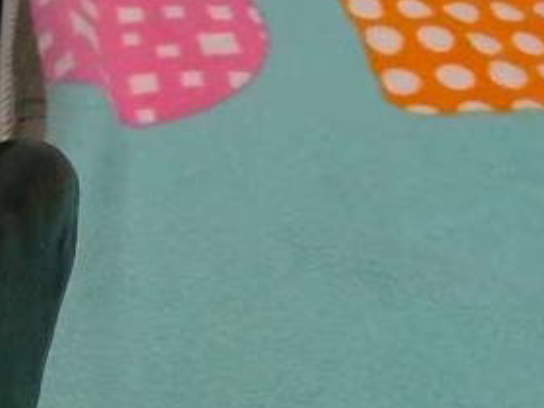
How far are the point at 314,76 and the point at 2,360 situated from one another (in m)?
0.309

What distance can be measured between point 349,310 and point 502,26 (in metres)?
0.223

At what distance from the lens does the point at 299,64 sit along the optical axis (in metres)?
0.376

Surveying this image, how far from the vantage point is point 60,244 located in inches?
3.81

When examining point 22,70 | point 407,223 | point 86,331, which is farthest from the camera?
point 22,70

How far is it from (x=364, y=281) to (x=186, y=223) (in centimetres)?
7.0

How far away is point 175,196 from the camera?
0.309 meters

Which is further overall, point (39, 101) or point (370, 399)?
point (39, 101)

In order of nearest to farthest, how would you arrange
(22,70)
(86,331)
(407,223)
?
(86,331)
(407,223)
(22,70)

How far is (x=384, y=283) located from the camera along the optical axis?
29.5 centimetres

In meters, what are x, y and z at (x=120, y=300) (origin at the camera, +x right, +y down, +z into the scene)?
(-0.051, 0.033, 0.271)

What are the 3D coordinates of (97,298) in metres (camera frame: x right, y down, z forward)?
(-0.059, 0.032, 0.270)

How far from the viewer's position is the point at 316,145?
0.340 meters

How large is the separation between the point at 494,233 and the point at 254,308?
0.109m

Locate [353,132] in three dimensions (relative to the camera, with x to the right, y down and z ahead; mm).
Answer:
(37, -32, 350)

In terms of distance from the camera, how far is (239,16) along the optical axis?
0.395 meters

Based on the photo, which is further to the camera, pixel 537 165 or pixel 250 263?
pixel 537 165

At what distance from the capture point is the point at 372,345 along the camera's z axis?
10.88 inches

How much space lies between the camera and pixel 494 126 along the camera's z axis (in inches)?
14.50

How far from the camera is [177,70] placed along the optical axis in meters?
0.360

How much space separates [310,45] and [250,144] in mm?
81

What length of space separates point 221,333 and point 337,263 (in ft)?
0.179

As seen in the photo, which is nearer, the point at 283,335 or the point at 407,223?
the point at 283,335
